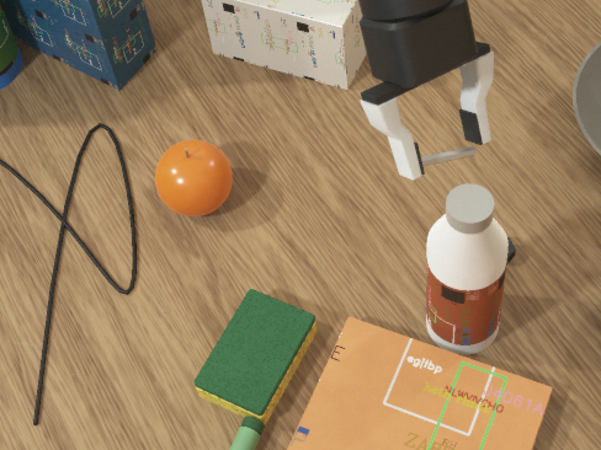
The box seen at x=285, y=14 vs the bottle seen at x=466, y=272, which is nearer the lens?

The bottle.

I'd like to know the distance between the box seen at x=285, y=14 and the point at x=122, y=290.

26.4 cm.

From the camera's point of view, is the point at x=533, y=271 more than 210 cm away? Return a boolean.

False

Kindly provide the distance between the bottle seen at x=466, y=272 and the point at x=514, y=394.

11.1 cm.

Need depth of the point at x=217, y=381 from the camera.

81.0 cm.

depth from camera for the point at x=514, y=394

79.3 cm.

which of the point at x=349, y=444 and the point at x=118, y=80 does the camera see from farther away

The point at x=118, y=80.

